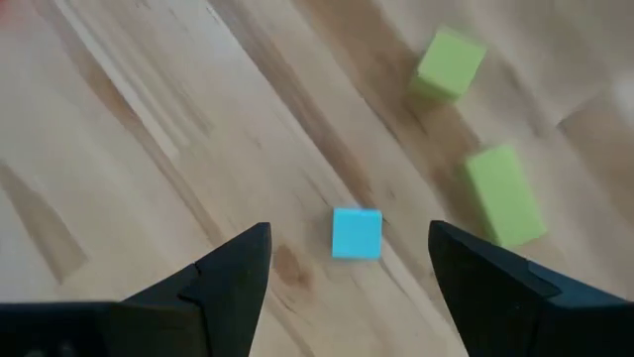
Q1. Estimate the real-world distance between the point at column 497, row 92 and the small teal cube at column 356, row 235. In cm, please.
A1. Around 13.2cm.

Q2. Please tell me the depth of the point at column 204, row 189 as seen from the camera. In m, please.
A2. Its depth is about 0.225m.

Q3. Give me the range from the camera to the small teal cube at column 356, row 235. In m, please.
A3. Close to 0.205m.

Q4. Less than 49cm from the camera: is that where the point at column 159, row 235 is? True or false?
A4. true

